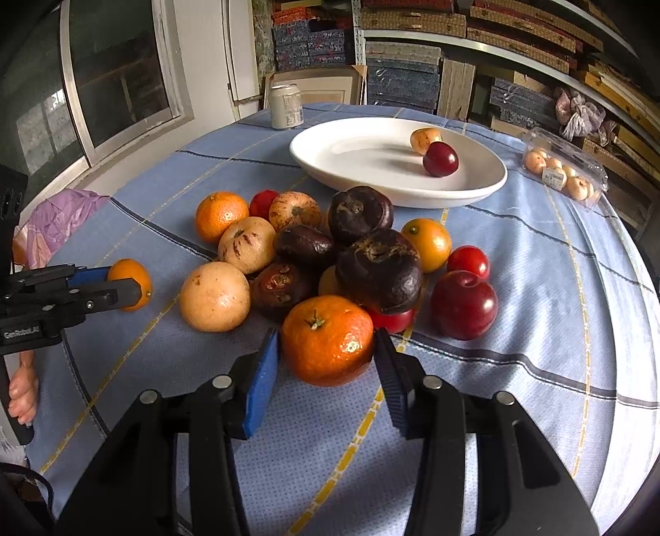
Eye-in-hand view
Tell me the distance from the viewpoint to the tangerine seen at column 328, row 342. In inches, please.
about 4.0 in
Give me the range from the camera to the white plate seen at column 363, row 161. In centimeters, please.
about 28.9 cm
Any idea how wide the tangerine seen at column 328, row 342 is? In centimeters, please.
about 4.2 cm
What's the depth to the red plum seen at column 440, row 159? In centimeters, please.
about 23.1 cm
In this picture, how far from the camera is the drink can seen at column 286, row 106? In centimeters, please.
about 39.8 cm
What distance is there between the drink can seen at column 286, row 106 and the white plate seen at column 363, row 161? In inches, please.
about 9.3 in
